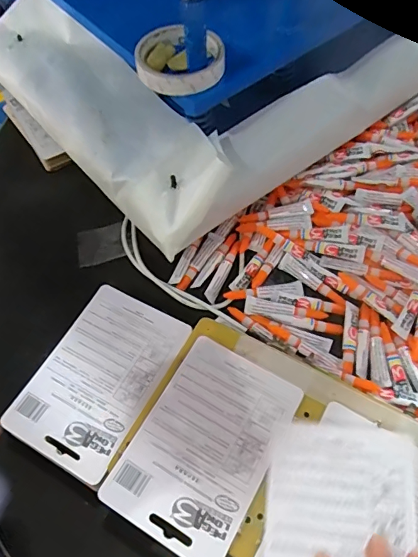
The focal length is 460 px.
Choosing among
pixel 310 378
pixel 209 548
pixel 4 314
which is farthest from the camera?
pixel 4 314

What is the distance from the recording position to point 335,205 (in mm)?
551

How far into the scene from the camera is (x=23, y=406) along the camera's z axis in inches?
16.72

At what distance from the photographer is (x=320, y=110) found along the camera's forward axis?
53.7 centimetres

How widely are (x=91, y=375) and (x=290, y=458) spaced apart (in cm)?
19.8

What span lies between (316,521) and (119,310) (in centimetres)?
26.4

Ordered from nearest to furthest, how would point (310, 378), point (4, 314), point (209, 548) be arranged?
1. point (209, 548)
2. point (310, 378)
3. point (4, 314)

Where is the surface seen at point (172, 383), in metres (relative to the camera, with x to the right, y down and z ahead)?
(-0.033, 0.095, 0.420)

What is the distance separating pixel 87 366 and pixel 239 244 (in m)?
0.218

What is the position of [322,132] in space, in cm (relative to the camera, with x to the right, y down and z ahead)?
(13.4, -17.3, 54.7)

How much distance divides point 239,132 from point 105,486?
37.6 centimetres

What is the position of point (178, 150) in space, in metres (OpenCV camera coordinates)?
(-0.033, -0.137, 0.497)

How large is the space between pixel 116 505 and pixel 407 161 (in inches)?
19.96

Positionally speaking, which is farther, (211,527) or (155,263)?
(155,263)

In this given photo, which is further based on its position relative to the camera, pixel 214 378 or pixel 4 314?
pixel 4 314

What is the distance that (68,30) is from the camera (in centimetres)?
61.9

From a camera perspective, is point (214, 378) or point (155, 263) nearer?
point (214, 378)

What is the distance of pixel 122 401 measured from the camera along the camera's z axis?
1.402 feet

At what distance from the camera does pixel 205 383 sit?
42.2 centimetres

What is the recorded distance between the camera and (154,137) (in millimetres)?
514

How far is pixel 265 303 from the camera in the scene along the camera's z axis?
0.497m

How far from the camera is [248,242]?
0.541m

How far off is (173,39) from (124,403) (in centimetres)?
38.2
